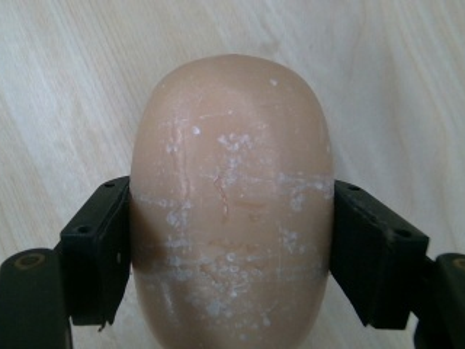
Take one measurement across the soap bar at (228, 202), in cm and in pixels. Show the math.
Actual size ≈ 5.0 cm
Opposite edges: (131, 202), (332, 202)
Size in the image = 332 - 131 = 201 px
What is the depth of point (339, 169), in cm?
12.9
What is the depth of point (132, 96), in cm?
13.0
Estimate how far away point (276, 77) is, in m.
0.076
